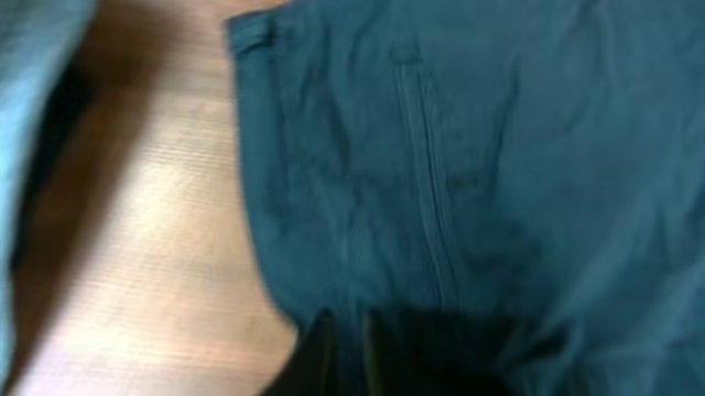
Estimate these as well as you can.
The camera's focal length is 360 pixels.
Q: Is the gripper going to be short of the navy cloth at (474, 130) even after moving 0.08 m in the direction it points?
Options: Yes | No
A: Yes
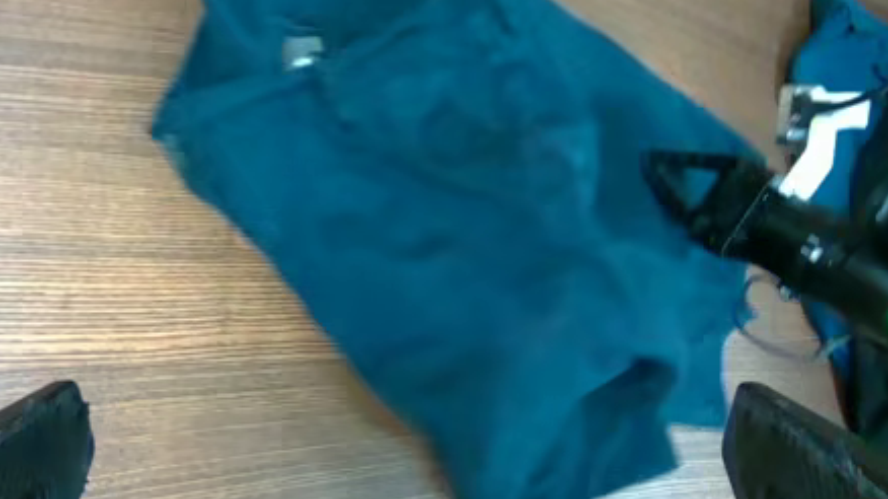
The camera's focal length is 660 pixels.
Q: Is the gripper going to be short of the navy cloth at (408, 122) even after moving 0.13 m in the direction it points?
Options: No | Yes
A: Yes
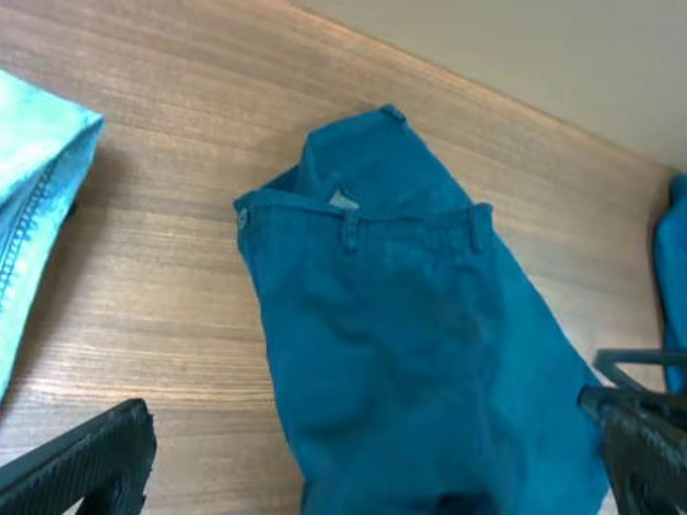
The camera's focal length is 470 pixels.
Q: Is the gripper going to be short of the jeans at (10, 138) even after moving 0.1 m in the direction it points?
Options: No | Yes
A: Yes
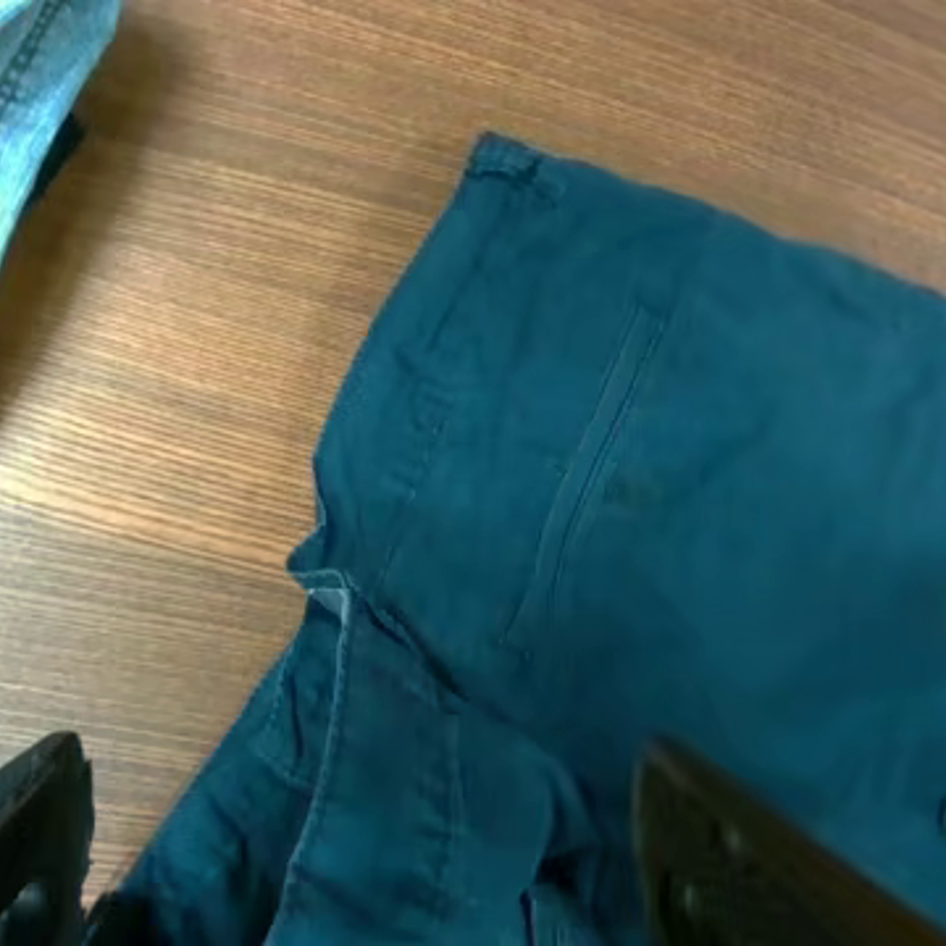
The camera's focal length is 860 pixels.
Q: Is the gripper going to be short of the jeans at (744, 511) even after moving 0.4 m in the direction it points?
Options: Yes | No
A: No
